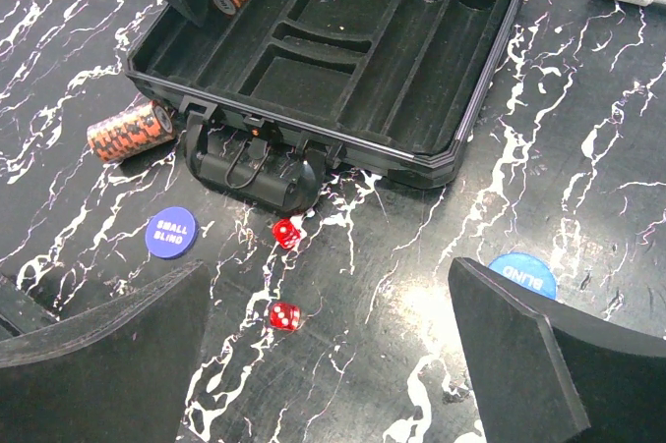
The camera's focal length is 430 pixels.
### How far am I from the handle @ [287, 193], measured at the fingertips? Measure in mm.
202 millimeters

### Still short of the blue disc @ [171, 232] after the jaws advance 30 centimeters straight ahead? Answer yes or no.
No

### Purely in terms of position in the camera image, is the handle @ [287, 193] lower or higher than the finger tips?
Higher

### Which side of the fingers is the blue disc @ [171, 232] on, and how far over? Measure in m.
Left 0.135 meters

